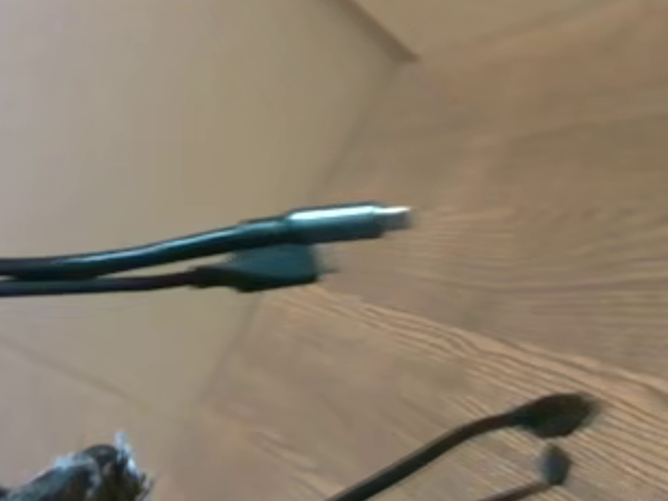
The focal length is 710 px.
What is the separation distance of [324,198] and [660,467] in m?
0.724

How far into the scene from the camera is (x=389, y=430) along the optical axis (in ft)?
1.980

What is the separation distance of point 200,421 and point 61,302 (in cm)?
22.8

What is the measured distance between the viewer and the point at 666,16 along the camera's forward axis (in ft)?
1.905

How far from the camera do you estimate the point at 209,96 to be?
39.24 inches

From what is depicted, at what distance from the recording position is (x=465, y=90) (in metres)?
0.842

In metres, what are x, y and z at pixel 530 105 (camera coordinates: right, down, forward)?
(0.200, -0.149, 0.693)

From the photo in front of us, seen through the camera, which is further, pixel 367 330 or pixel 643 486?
pixel 367 330

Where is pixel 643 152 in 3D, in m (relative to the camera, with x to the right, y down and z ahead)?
(0.239, -0.076, 0.513)

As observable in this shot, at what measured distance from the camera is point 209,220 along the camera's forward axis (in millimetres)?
1006

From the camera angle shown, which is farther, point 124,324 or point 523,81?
point 124,324

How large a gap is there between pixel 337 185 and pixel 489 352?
0.526 m

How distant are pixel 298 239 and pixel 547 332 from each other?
1.238ft

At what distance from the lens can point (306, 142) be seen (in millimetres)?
1053

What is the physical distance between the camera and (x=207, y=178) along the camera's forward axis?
1004 millimetres

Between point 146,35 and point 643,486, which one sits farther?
point 146,35

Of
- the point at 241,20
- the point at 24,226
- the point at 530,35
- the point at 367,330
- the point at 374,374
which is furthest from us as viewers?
the point at 241,20

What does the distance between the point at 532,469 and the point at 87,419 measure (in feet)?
2.212

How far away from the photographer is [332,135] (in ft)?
3.506

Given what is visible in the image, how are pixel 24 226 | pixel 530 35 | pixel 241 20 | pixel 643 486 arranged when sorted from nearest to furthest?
pixel 643 486 < pixel 530 35 < pixel 24 226 < pixel 241 20

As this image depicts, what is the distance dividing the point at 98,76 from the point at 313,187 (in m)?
0.316

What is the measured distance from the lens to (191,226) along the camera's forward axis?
0.998 metres

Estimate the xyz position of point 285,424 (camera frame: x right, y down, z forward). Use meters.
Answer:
(-0.047, 0.182, 0.766)
